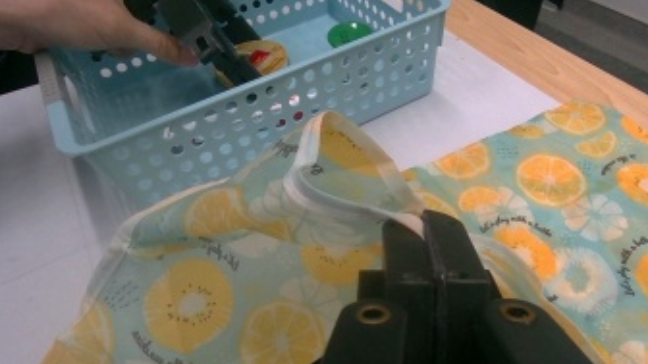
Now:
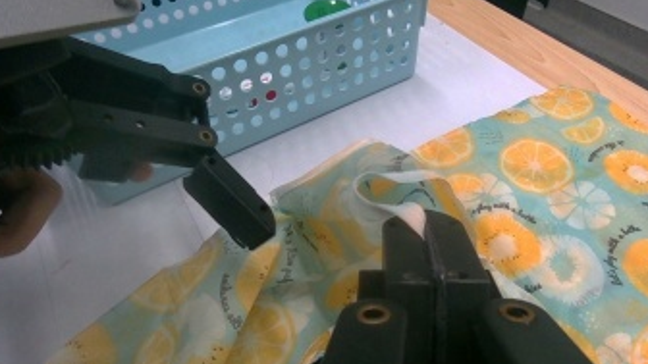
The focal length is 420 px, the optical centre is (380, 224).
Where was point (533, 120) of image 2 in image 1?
[547, 135]
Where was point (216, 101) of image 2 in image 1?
[249, 123]
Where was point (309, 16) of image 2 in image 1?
[333, 40]
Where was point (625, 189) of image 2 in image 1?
[637, 202]
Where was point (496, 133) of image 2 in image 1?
[512, 148]
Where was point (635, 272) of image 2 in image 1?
[647, 282]
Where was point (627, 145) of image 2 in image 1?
[639, 158]
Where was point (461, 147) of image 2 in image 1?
[479, 160]
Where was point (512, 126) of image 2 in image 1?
[527, 141]
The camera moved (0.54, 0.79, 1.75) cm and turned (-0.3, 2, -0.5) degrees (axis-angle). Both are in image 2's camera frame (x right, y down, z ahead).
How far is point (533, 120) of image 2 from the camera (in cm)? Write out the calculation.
In image 1: (547, 135)
Lens distortion: small
Without the rotation = (547, 135) rotated by (0.3, -2, 0.5) degrees = (531, 135)
Parallax in y = 135 - 120 = 15 px
Pixels from centre = 135 - 224 = -89 px
Depth = (focal length * move down - pixels from centre * move ahead) / parallax = (420 * 0.79 - (-89) * 1.75) / 15 = (331.8 - (-155.75)) / 15 = 487.55 / 15 = 32.5 cm
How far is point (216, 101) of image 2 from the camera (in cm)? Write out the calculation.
In image 1: (249, 123)
Lens distortion: small
Without the rotation = (249, 123) rotated by (0.3, -2, 0.5) degrees = (233, 118)
Parallax in x = 233 - 216 = 17 px
Pixels from centre = 233 - 380 = -147 px
Depth = (focal length * move right - pixels from centre * move ahead) / parallax = (420 * 0.54 - (-147) * 1.75) / 17 = (226.8 - (-257.25)) / 17 = 484.05 / 17 = 28.5 cm
